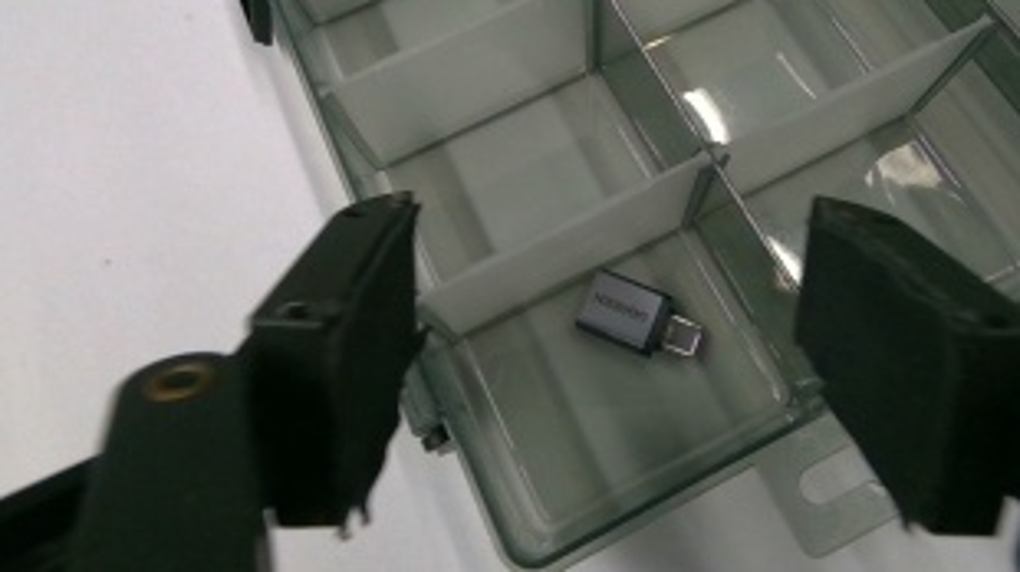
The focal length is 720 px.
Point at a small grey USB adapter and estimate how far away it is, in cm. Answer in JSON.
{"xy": [630, 313], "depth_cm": 15.8}
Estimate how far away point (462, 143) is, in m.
0.183
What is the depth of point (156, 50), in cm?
20.3
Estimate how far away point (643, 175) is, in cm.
17.6
